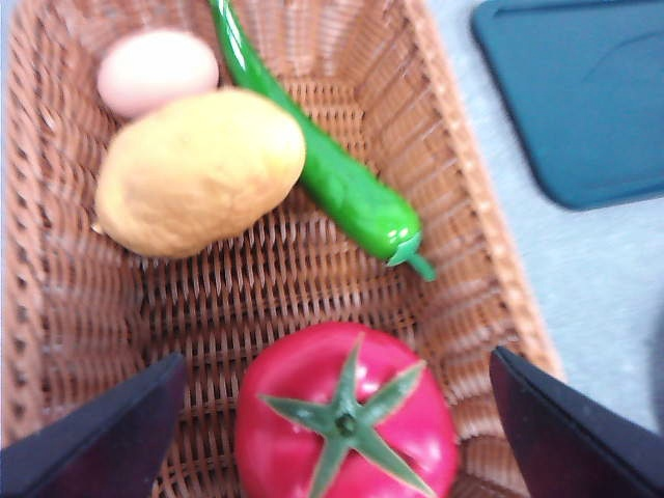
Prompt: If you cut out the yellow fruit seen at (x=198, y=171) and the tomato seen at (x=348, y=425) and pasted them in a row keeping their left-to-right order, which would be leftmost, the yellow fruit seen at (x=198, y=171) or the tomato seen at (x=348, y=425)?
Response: the yellow fruit

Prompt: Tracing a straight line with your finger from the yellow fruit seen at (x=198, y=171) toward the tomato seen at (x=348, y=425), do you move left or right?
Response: right

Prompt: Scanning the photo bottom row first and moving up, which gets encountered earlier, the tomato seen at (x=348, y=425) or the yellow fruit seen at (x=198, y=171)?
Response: the tomato

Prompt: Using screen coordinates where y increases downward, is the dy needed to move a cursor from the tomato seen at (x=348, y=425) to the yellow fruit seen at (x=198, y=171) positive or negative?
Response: negative

